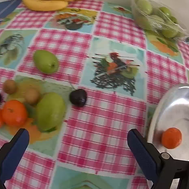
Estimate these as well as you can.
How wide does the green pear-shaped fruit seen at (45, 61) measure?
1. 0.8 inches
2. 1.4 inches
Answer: 2
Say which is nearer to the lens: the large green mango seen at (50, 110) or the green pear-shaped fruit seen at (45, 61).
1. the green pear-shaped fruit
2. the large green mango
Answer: 2
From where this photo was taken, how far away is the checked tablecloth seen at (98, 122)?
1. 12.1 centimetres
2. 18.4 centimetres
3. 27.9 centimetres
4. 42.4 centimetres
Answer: 2
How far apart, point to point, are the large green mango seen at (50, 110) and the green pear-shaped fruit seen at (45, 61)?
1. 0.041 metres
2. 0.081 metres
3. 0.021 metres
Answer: 2
